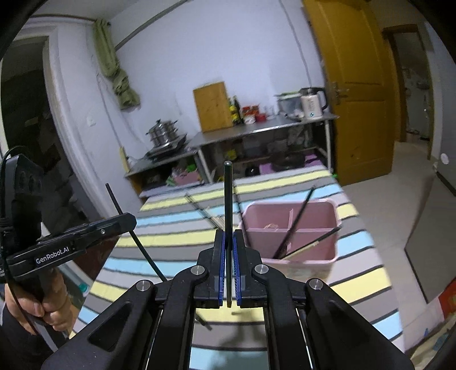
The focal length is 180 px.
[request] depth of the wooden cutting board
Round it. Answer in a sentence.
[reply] In this image, the depth of the wooden cutting board is roughly 144cm.
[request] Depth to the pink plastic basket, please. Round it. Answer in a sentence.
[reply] The distance from the camera to the pink plastic basket is 30cm.
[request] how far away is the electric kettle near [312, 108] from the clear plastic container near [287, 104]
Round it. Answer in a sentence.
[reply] The real-world distance between the clear plastic container near [287, 104] and the electric kettle near [312, 108] is approximately 29cm.
